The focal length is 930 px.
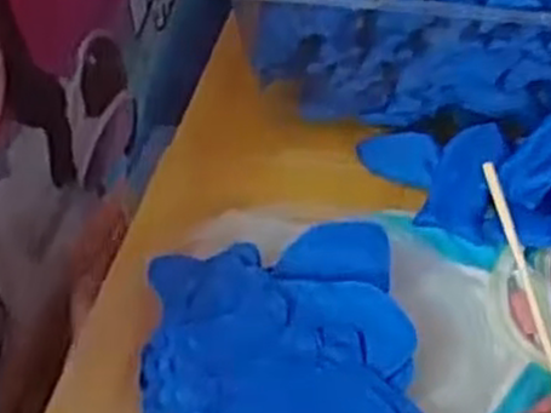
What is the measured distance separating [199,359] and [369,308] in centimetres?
10.4

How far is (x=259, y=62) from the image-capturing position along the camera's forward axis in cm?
68.8

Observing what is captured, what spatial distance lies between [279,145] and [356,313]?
0.218m

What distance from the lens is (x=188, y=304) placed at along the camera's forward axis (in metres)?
0.602

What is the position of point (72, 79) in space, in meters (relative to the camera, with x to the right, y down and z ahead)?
(-0.184, -0.120, 0.914)

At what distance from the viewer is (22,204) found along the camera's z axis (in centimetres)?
86.3

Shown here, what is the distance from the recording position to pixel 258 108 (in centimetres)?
77.1

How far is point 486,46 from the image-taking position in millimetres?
634

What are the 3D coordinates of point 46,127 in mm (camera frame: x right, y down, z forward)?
(-198, -72, 881)

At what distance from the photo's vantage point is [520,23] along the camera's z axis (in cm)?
60.9

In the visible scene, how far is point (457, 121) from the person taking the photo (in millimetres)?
704

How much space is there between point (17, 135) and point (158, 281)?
0.285 m

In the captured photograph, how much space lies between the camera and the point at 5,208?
83.4 centimetres

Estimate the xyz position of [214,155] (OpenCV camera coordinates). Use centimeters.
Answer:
(-4.5, -4.1, 75.5)

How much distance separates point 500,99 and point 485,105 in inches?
0.51

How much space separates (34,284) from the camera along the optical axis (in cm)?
91.2
